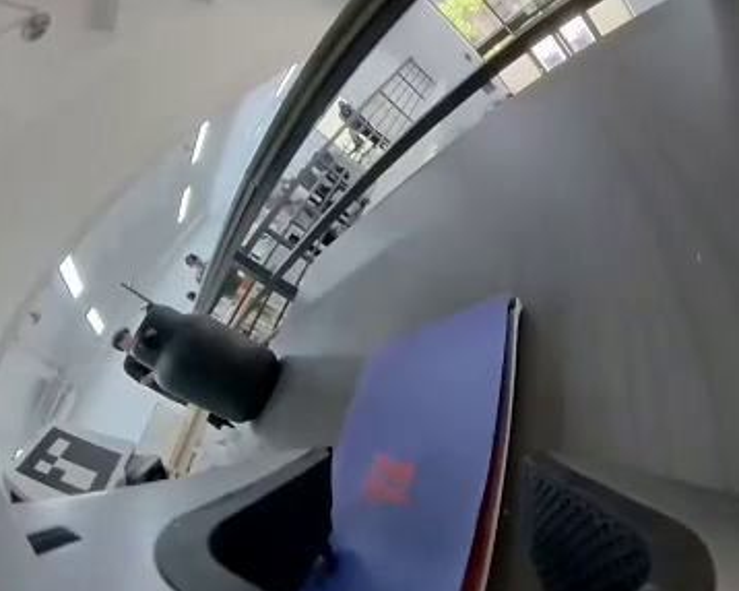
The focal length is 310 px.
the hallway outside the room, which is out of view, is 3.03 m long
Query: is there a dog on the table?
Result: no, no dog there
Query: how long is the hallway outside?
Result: 3.03 m
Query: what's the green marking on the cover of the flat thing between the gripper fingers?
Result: the marking on that cover is red, not green, and it's too blurry to read.
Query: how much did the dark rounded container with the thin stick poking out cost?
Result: can't tell from a photo
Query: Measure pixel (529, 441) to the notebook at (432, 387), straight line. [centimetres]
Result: ~7 centimeters
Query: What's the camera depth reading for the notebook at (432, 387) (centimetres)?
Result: ~18 centimeters
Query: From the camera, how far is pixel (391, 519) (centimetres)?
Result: ~15 centimeters
